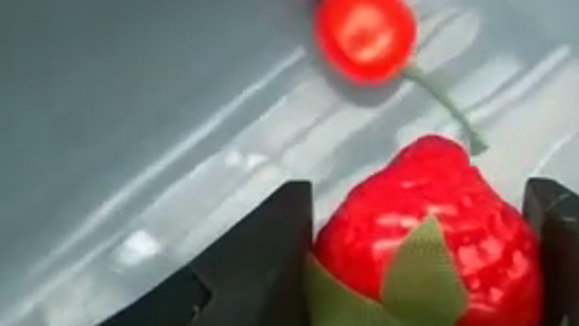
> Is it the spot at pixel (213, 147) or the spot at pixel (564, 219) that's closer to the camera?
the spot at pixel (564, 219)
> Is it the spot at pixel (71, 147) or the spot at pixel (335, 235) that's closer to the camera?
the spot at pixel (335, 235)
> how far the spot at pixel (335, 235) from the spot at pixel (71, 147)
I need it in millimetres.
84 millimeters
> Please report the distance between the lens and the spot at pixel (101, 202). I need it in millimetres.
174 millimeters
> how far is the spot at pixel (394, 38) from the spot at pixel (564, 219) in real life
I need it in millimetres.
86 millimeters
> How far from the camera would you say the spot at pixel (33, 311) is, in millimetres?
175 millimeters
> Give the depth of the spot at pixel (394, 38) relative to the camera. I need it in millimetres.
163 millimeters
